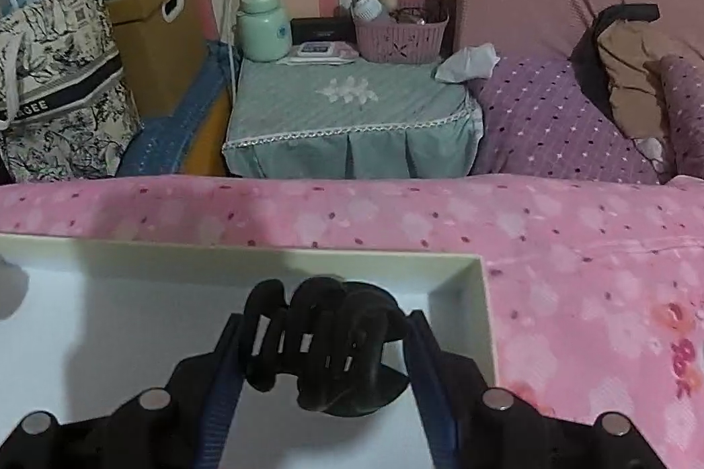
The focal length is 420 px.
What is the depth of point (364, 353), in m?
0.095
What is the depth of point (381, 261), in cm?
16.4
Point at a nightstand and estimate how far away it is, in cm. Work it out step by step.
Position in the image: (357, 107)
Edge pixels: (230, 117), (482, 117)
Size in the image = 482 - 230 = 252 px
Actual size ~ 45.8 cm
Distance from the camera = focal length * actual size / size in the image = 420 * 45.8 / 252 = 76.3 cm
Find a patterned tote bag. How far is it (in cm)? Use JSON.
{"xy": [53, 87], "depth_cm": 49.9}
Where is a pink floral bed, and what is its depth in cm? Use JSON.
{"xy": [624, 281], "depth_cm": 16.9}
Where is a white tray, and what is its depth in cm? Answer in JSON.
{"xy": [202, 256], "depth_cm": 17.2}
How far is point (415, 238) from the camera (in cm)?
19.8
